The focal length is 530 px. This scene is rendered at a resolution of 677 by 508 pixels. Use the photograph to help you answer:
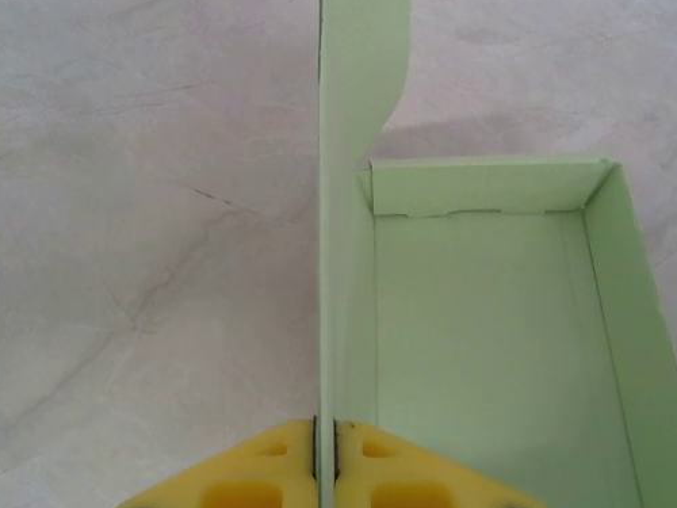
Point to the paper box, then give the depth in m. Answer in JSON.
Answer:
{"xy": [493, 375], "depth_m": 0.243}

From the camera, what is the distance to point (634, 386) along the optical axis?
0.235 metres

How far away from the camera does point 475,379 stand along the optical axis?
24.2cm

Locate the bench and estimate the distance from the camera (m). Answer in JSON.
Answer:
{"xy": [102, 198], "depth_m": 0.235}

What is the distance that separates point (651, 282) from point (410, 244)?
0.106 meters

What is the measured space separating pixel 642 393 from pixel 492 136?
0.491 feet

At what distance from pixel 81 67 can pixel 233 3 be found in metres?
0.087

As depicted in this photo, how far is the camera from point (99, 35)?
0.259 metres

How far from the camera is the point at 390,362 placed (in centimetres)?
24.1

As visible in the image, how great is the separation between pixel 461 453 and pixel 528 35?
24.9cm

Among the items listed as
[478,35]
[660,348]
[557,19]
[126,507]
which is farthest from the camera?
[557,19]

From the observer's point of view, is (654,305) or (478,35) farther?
(478,35)

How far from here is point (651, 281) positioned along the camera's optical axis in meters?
0.231

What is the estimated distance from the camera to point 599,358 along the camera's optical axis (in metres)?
0.248

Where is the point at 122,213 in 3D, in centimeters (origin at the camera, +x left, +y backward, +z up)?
(9.7, -23.5, 1.8)

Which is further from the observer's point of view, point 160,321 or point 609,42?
point 609,42

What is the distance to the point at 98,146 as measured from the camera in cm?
24.2

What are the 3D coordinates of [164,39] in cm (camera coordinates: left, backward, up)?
(8.9, -26.7, 10.9)

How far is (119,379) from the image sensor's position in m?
0.215
